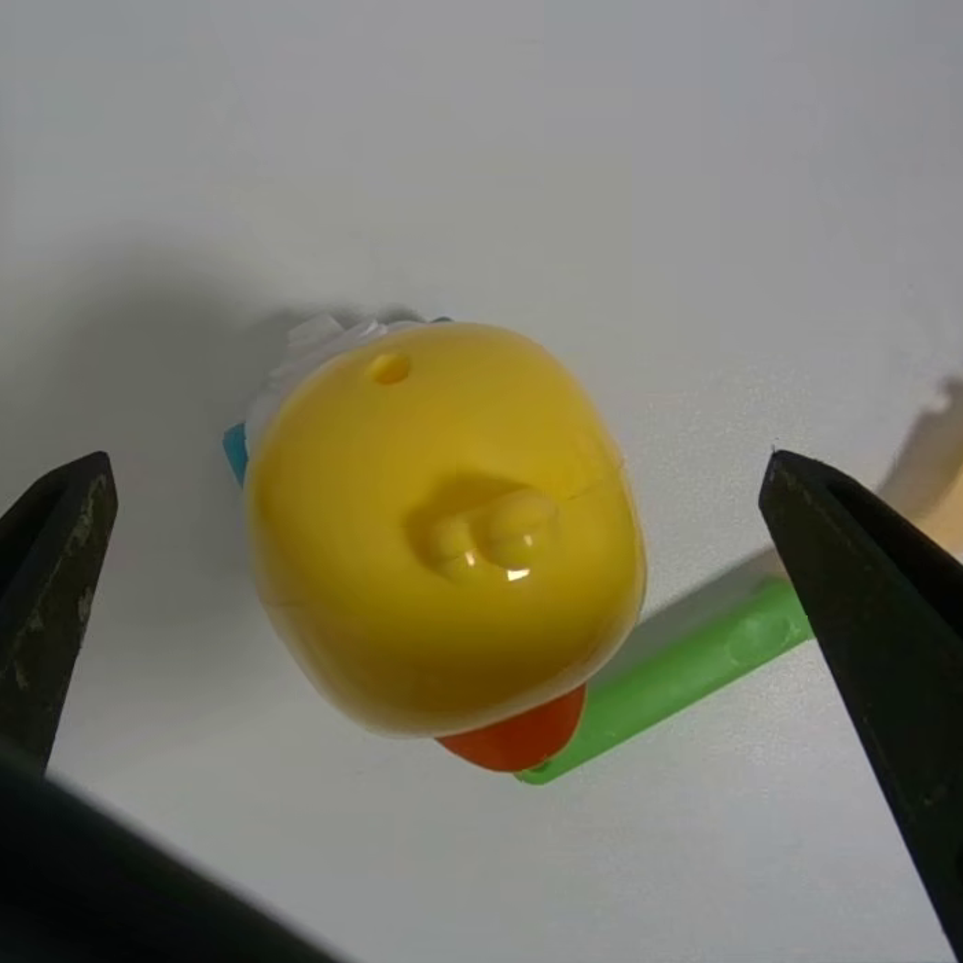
Operator: What width must the gripper clear to close on the yellow duck @ 444,530, in centimetres? Digits only.
Robot: 4.8
Operator: Please report the distance between the lens and the yellow duck @ 444,530. (in centimetres) Digits only.
Robot: 8.7
